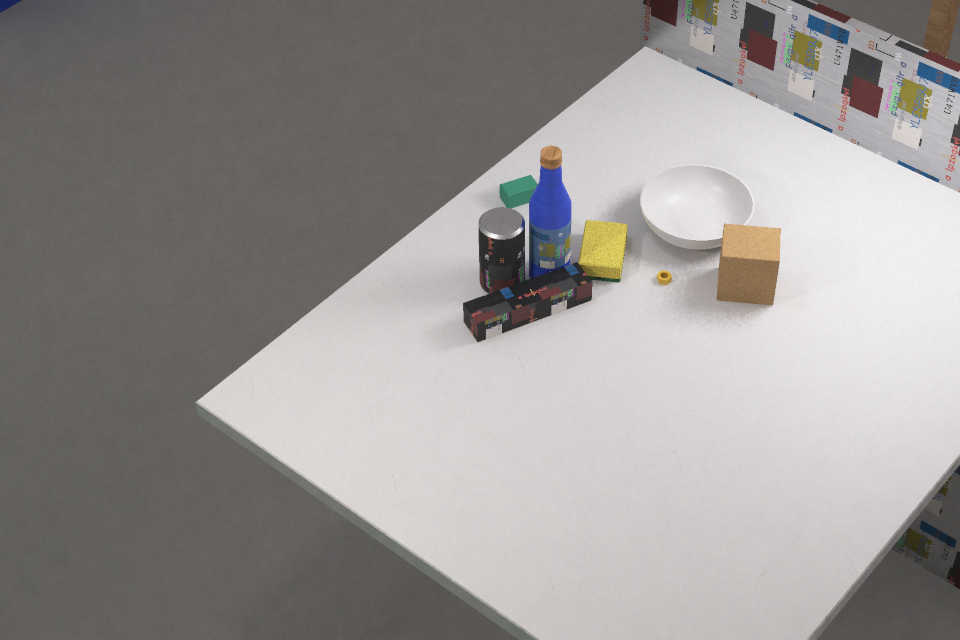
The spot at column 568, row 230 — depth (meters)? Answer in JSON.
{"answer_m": 2.33}

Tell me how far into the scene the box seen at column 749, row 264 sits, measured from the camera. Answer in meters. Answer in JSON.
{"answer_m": 2.31}

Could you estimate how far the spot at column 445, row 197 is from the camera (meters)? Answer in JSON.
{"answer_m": 3.86}

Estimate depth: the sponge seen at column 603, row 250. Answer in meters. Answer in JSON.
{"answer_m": 2.41}

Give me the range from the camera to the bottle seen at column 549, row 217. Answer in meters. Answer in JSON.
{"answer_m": 2.30}

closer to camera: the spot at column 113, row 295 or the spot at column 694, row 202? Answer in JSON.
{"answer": "spot at column 694, row 202"}

